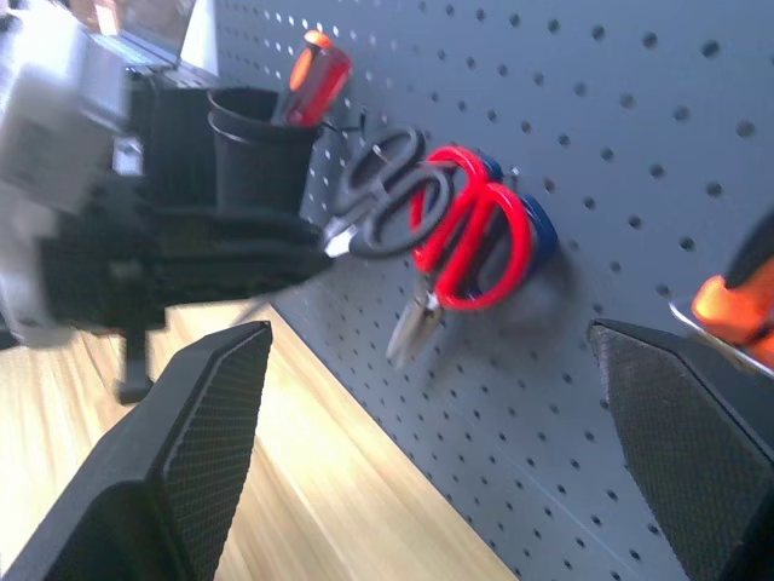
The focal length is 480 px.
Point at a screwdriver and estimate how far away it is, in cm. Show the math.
Location: (321, 73)
Endpoints: (298, 125), (332, 42)
Apparent size = sqrt((332 - 298)^2 + (125 - 42)^2) = 90 px
True size ≈ 5.7 cm
Distance from the camera = focal length * true size / apparent size = 480 * 5.7 / 90 = 30.4 cm
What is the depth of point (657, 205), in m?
0.201
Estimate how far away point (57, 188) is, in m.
0.132
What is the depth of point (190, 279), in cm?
18.8
